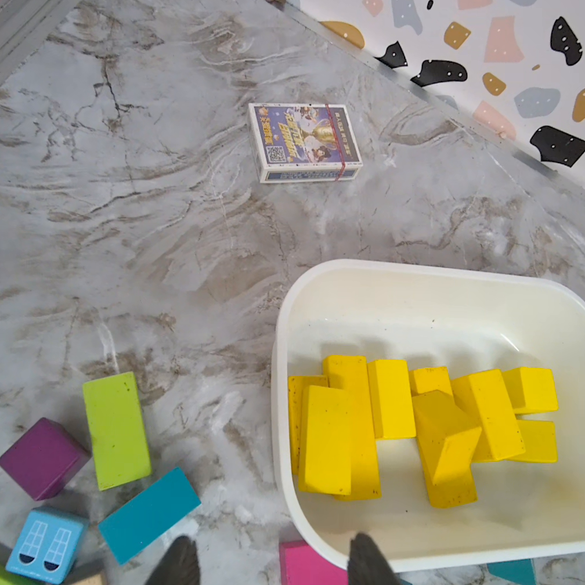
[request] In a horizontally mirrored copy of this shot, the short yellow block at (326, 410) sits on which side of the small teal cube at (44, 555), right or left?
[reply] Left
[request] To crop the short yellow block at (326, 410) out of this picture while leaving the small teal cube at (44, 555) in, which edge, right or left, should the crop come from?
[reply] Right
[request] Suppose the image is rotated 180 degrees. Which of the short yellow block at (326, 410) or the small teal cube at (44, 555) would end up nearer the bottom edge?
[reply] The short yellow block
